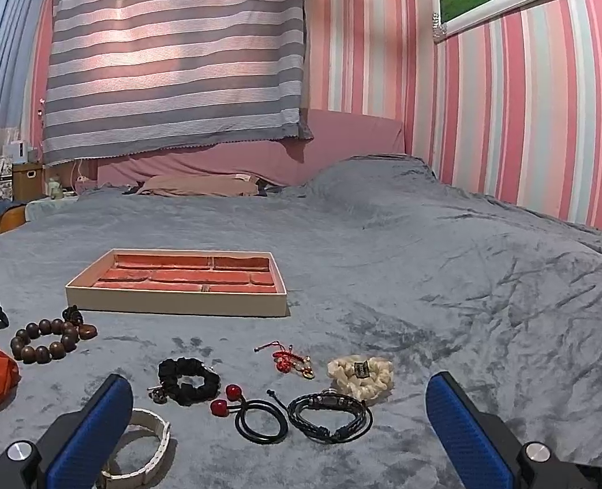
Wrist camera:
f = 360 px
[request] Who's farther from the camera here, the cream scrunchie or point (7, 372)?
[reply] The cream scrunchie is the more distant one.
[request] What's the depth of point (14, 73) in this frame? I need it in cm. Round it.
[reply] Roughly 176 centimeters from the viewpoint.
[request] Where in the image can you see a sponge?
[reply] There isn't a sponge in this view.
